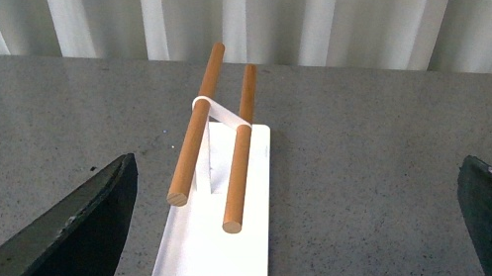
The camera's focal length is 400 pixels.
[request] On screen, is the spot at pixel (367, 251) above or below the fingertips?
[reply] below
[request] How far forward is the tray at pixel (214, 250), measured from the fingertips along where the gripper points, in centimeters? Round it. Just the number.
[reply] 18
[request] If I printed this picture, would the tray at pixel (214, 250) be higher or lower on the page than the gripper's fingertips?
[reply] lower
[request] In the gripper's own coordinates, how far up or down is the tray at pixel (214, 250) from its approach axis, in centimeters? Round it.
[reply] 26 down
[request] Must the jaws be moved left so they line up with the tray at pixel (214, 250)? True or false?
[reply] true
